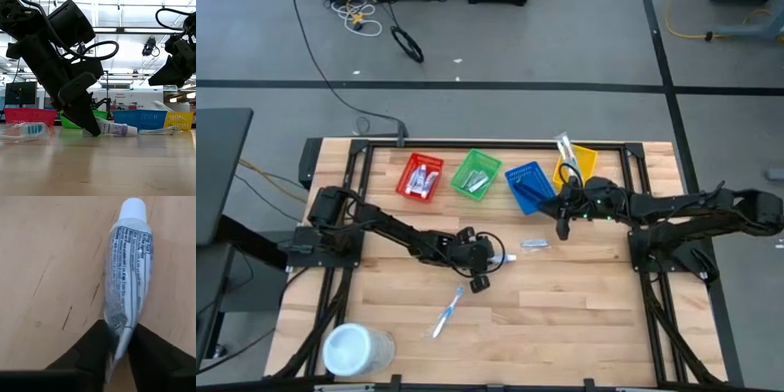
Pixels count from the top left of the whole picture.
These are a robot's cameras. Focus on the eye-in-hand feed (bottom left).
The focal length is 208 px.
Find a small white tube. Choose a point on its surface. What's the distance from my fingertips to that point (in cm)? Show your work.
Where the fingertips would meet: pixel (117, 331), depth ≈ 11.0 cm
Small white tube: pixel (128, 274), depth ≈ 8.6 cm
Forward = object depth − fingertip depth = 8.6 − 11.0 = -2.4 cm
Right of the fingertips ≈ 0.2 cm
Down from the fingertips ≈ -2.8 cm
Total distance = √(forward² + right² + down²) = √((-2.4)² + 0.2² + (-2.8)²) = 3.7 cm
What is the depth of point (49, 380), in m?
0.035
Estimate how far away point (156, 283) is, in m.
0.115
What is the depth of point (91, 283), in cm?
11.3
